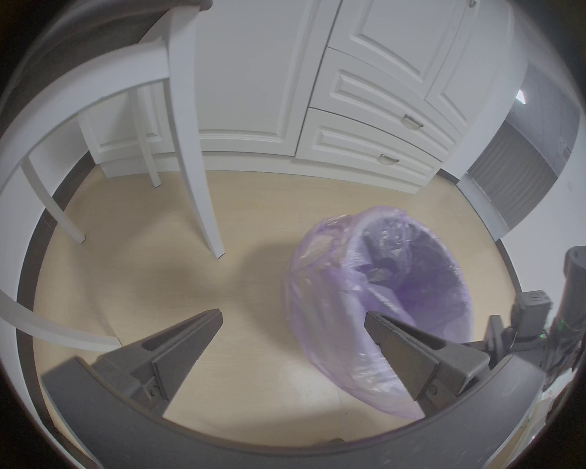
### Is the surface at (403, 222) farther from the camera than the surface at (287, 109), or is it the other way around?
surface at (287, 109)

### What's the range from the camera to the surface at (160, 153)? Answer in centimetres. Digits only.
40.8

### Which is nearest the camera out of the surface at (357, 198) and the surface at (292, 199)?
surface at (292, 199)

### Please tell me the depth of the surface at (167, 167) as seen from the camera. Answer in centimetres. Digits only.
46.2

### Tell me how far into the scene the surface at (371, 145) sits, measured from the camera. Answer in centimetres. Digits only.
51.5

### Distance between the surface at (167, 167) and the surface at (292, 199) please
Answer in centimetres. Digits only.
48.3

